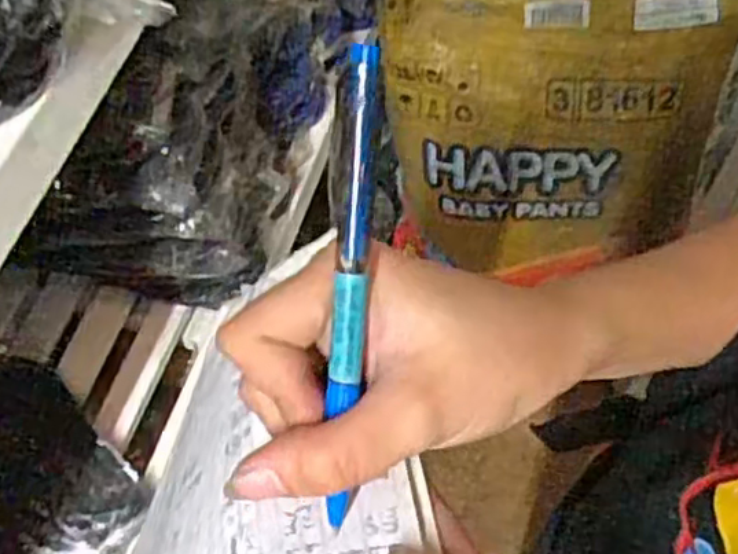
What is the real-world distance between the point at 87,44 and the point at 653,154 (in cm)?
74.1

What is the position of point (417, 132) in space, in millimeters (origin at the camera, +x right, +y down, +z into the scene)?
(62, -185, 1065)

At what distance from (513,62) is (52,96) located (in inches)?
24.69

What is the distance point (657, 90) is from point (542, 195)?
19.8 centimetres

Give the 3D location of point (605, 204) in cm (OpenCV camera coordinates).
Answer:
(31.2, -9.6, 108.0)

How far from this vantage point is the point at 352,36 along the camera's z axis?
1011 mm

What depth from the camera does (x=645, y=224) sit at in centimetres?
110.0

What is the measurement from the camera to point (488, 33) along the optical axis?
0.98 m

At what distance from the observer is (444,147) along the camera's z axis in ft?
3.51

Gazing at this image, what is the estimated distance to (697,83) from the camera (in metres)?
0.95

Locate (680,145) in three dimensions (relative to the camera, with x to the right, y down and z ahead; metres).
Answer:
(0.389, -0.165, 1.014)

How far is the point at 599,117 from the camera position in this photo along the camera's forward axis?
999 mm

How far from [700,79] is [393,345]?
2.793ft

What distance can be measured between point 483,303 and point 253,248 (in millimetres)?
691

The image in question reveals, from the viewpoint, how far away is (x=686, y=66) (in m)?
0.95

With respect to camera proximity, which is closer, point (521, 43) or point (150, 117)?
point (150, 117)

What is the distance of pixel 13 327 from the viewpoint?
0.88m

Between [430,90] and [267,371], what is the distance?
837mm

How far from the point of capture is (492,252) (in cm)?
116.0

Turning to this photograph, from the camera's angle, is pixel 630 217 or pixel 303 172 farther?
pixel 630 217

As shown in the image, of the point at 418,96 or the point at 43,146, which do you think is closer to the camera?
the point at 43,146

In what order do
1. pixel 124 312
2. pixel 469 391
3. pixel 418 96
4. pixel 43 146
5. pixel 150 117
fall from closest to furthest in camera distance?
pixel 469 391 → pixel 43 146 → pixel 150 117 → pixel 124 312 → pixel 418 96

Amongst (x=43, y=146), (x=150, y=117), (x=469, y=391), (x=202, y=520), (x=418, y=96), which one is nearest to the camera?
(x=469, y=391)
